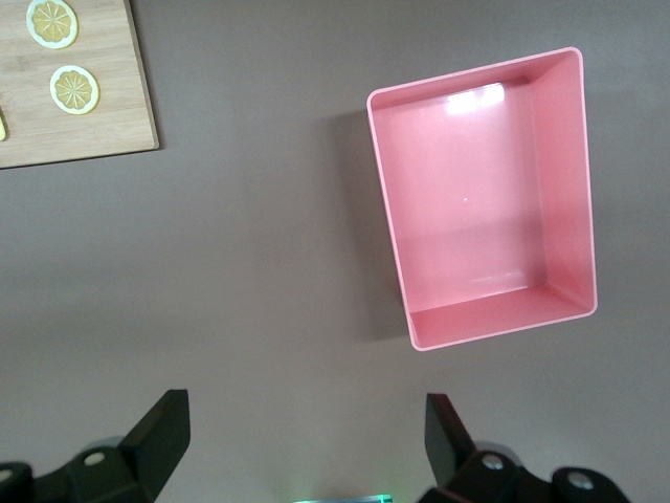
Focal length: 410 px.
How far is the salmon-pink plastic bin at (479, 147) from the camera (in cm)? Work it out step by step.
Real span ≈ 24.9 cm
Edges: (389, 219), (588, 181)
Span in the image = √((588 − 389)² + (219 − 181)²) = 203 px
Distance from the camera = focal length × real span ÷ span in the image = 410 × 24.9 ÷ 203 = 50.3 cm
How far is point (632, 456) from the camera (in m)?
0.685
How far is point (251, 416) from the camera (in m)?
0.649
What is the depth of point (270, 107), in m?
0.540
